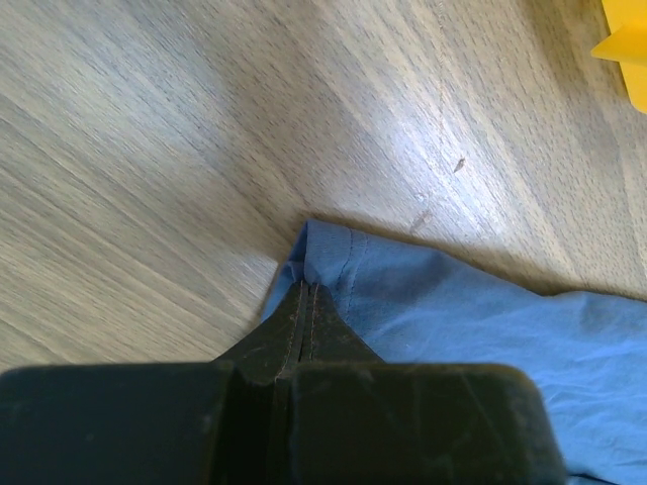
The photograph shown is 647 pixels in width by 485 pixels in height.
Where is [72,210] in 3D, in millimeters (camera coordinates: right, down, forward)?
(-87, -13, 135)

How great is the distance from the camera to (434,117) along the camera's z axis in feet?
0.432

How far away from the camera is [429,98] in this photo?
0.420ft

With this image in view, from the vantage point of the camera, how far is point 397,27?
0.381ft

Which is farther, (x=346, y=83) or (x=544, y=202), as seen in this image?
(x=544, y=202)

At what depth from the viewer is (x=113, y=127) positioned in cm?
12.2

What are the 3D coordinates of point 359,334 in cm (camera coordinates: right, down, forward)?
(1.5, 3.9, 17.6)

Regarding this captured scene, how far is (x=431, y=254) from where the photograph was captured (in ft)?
0.523

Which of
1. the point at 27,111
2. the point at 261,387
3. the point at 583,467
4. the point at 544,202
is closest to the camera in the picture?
the point at 261,387

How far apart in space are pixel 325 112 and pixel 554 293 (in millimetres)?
136

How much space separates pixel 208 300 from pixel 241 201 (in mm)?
47

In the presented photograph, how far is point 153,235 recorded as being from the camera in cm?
14.3

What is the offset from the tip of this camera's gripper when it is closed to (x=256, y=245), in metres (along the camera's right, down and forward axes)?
(-0.021, -0.017, 0.001)

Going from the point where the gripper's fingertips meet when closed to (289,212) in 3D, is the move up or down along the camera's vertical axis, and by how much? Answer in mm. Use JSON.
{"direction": "up", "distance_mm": 29}

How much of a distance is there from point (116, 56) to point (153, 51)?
10 millimetres

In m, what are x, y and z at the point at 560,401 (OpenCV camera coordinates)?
(0.135, 0.089, 0.226)

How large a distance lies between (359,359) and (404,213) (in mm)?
83

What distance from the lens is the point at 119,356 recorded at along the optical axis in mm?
172

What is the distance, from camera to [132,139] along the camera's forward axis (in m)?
0.125

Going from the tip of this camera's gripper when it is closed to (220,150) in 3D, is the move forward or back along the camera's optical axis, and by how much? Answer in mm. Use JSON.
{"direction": "back", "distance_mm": 20}

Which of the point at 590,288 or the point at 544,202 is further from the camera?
the point at 590,288

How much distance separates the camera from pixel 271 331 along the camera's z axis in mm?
95

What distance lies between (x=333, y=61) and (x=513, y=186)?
8.2cm

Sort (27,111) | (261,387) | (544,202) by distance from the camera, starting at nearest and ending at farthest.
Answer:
(261,387) < (27,111) < (544,202)

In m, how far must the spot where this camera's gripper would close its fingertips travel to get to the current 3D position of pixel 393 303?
0.040

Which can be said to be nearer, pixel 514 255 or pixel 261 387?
pixel 261 387

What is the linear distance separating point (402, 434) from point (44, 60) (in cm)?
13.5
